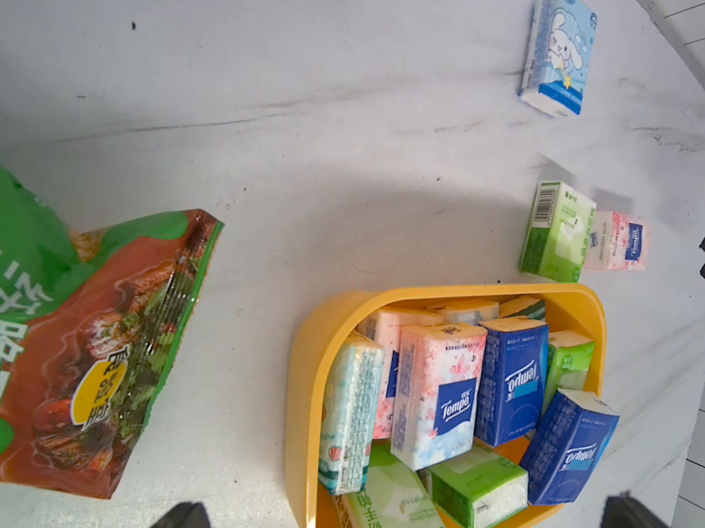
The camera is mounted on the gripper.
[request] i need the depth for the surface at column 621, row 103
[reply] 0.393 metres
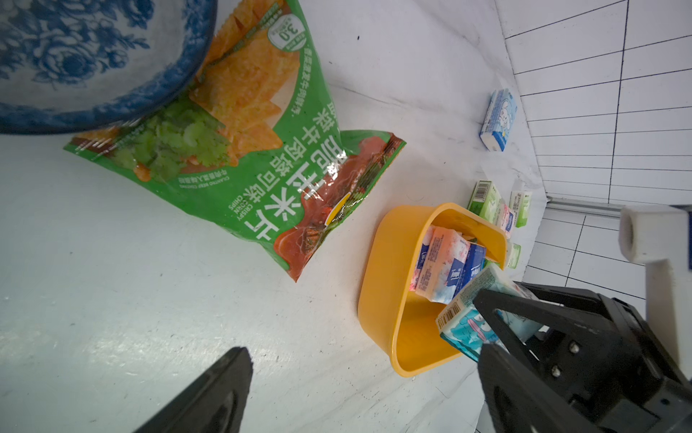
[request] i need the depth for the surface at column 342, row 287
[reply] 0.247 metres
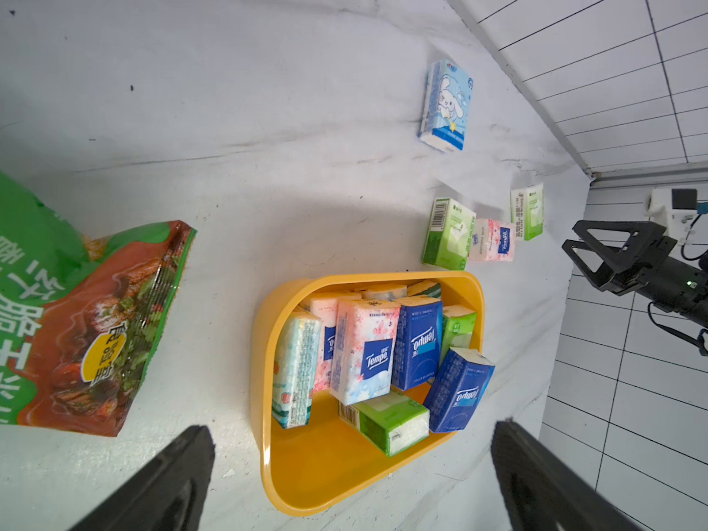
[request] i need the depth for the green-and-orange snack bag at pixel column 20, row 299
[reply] 0.111 metres
